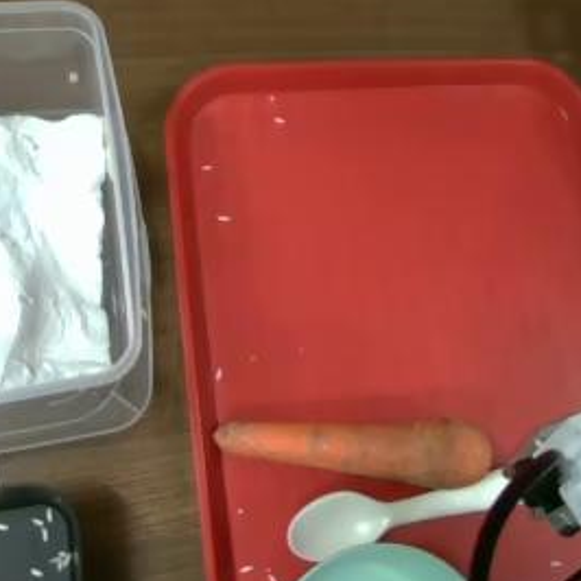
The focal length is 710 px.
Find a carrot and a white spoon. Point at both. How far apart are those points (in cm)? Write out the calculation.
Carrot: at (431, 453), depth: about 36.9 cm
White spoon: at (344, 523), depth: about 36.9 cm
Gap across the image: about 5.9 cm
Depth gap = 36.9 - 36.9 = 0.0 cm
Straight-line distance = sqrt(gap across the image^2 + depth gap^2) = sqrt(5.9^2 + 0.0^2) = 5.9 cm
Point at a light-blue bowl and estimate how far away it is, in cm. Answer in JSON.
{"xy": [400, 560], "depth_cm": 35.5}
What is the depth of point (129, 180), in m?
0.32
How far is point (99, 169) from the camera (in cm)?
37.8
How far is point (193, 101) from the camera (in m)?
0.44
